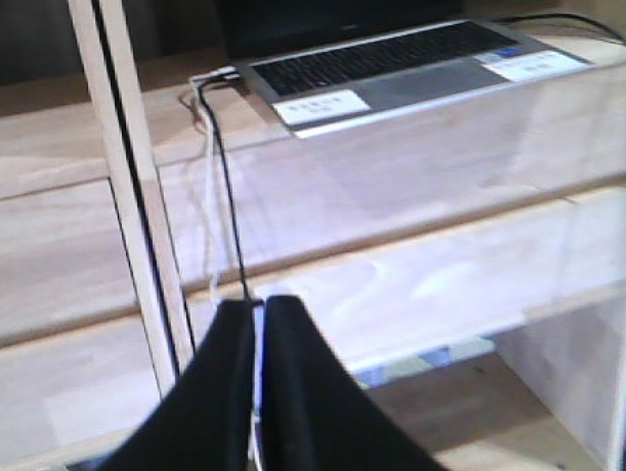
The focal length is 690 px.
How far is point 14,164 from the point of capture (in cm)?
61.9

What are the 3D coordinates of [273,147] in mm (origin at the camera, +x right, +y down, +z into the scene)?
(-38, -85, 671)

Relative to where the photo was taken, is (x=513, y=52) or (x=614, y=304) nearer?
(x=513, y=52)

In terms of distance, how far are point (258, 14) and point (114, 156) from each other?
0.289 meters

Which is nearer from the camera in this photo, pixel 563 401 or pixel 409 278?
pixel 409 278

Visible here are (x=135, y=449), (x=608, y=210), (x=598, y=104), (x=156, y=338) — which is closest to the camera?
(x=135, y=449)

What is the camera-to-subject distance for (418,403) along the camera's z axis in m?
1.268

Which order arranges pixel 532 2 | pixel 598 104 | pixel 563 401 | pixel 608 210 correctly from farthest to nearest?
1. pixel 563 401
2. pixel 532 2
3. pixel 608 210
4. pixel 598 104

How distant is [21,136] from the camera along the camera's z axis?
0.678 m

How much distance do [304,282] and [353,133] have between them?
172 mm

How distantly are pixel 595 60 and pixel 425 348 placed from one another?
0.372m

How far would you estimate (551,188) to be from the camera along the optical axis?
816 mm

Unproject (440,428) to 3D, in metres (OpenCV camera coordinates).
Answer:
(0.209, 0.318, 1.217)

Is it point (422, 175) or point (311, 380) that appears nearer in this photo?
point (311, 380)

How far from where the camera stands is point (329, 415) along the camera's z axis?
83 mm

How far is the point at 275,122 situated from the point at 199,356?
57.7cm

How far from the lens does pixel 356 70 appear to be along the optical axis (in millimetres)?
730

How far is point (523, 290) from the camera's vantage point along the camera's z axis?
0.869 metres

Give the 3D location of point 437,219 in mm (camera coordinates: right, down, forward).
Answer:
(137, -19, 785)

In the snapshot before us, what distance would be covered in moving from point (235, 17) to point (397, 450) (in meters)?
0.774

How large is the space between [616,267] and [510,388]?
0.442 meters

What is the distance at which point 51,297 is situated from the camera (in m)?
0.663

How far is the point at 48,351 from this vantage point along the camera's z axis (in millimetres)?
688
